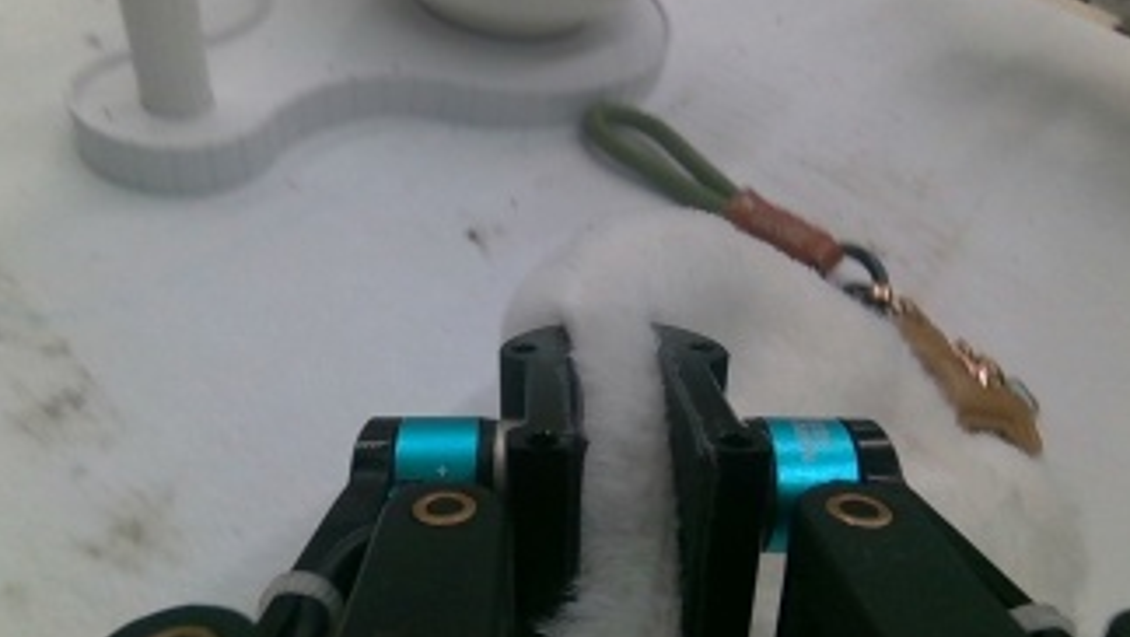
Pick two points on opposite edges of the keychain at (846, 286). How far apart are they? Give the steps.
True span ≈ 17.8 cm
Edges: (612, 105), (1036, 432)
Span in pixels = √((1036 − 612)² + (432 − 105)²) = 535 px
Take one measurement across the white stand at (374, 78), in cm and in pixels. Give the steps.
True span ≈ 20.0 cm
Edges: (78, 78), (652, 78)
Span in pixels = 652 − 78 = 574 px
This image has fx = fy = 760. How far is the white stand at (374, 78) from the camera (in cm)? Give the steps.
Depth = focal length × true span / span in pixels = 760 × 20.0 / 574 = 26.5 cm
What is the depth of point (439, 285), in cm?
21.4
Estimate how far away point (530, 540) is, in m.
0.088
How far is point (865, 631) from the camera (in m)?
0.060
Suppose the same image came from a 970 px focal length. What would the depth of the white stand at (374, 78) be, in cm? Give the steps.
Depth = focal length × true span / span in pixels = 970 × 20.0 / 574 = 33.8 cm
